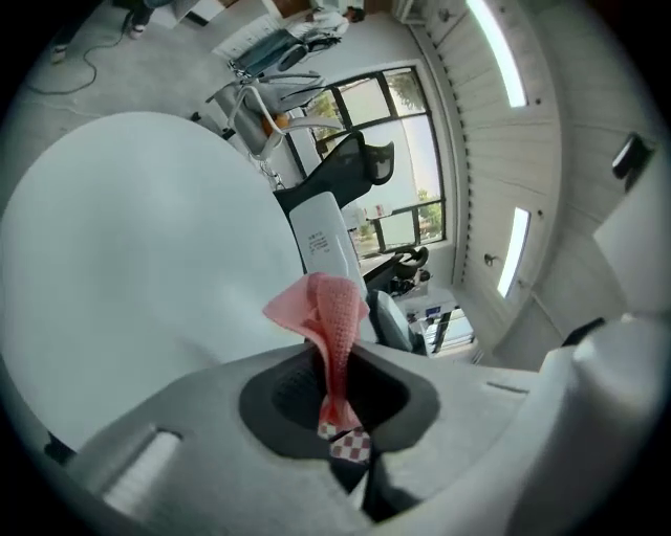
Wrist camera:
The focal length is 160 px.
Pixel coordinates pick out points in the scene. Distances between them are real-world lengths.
The Euclidean distance from point x=280, y=164 to point x=217, y=253 measures 236.8 centimeters.
Comparing point x=464, y=169 with point x=287, y=354, the nearer to the camera is point x=287, y=354.
Of the two, point x=280, y=164 and point x=449, y=305, the farther is point x=449, y=305.
